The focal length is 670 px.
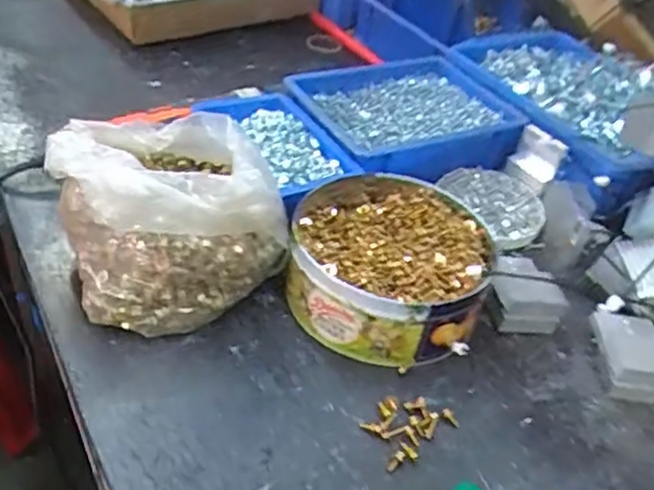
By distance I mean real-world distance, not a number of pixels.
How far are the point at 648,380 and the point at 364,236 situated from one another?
219mm

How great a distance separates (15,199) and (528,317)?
1.441ft

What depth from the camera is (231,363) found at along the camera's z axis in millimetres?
457

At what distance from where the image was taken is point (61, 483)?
1134 mm

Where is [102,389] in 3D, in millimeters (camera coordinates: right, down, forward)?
(-144, 93, 431)

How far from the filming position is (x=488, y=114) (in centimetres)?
65.6

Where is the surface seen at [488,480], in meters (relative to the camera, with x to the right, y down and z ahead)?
(0.098, 0.144, 0.410)

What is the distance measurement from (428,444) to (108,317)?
22.8 cm

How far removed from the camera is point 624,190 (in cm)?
60.2

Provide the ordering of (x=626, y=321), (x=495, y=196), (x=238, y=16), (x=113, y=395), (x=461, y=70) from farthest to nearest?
(x=238, y=16) → (x=461, y=70) → (x=495, y=196) → (x=626, y=321) → (x=113, y=395)

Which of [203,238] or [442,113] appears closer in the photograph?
[203,238]

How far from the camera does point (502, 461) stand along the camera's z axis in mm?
423

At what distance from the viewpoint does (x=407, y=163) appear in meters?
0.579

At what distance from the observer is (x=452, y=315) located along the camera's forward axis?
0.452m

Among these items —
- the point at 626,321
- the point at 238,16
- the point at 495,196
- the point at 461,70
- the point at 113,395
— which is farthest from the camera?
the point at 238,16

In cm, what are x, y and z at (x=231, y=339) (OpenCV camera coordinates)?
(-6.8, 6.7, 47.5)

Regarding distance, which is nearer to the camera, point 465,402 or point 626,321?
point 465,402

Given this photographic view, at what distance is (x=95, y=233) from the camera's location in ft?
1.503

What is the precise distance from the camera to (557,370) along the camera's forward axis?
1.599 feet

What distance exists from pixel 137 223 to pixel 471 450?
256 mm

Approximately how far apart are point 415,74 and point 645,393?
0.387 metres

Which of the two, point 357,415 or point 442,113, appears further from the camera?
point 442,113

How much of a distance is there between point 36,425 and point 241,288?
0.831 m
